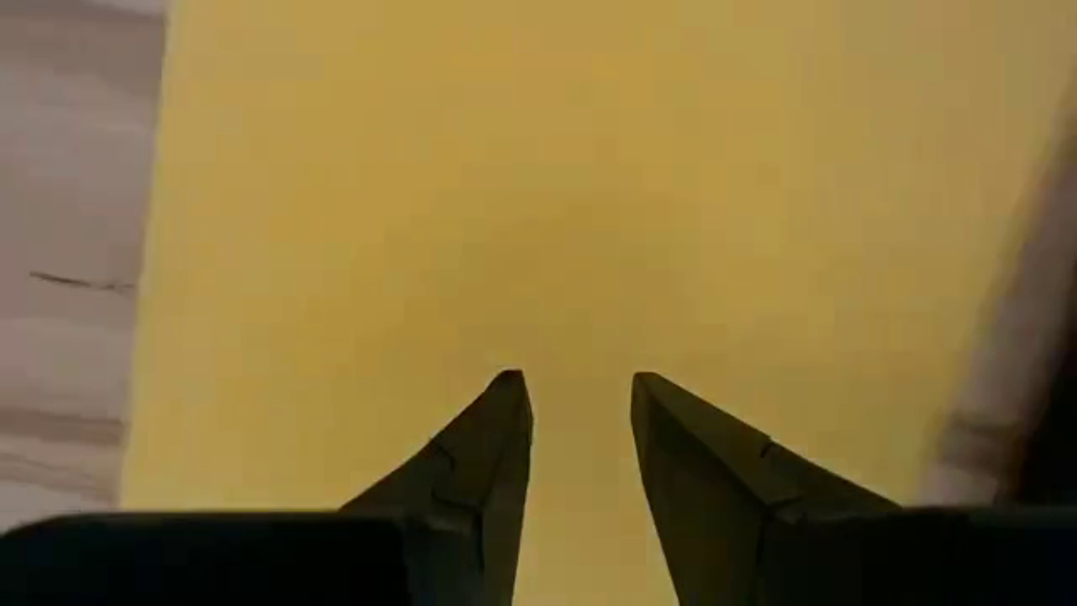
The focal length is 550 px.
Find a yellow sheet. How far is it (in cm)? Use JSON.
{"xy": [556, 186], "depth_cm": 15.5}
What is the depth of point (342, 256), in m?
0.16
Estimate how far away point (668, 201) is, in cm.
15.6
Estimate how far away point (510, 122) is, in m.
0.15
